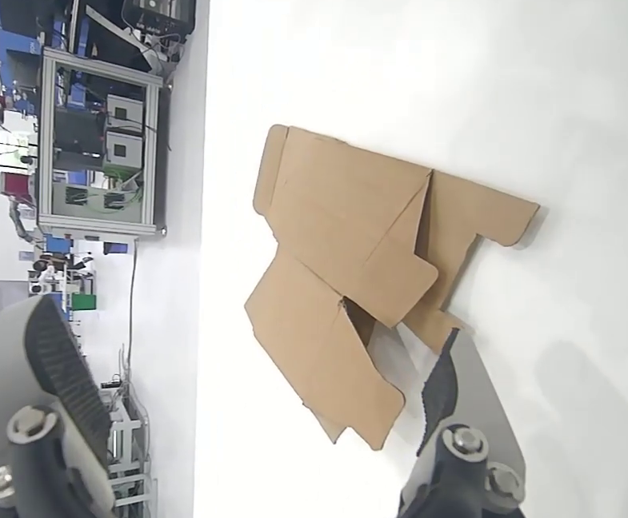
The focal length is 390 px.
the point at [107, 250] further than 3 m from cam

Yes

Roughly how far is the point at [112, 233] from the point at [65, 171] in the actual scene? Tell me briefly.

Approximately 0.704 m.

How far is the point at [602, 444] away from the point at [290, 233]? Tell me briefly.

About 0.194 m apart.

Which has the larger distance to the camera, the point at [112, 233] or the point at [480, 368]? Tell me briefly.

Farther: the point at [112, 233]

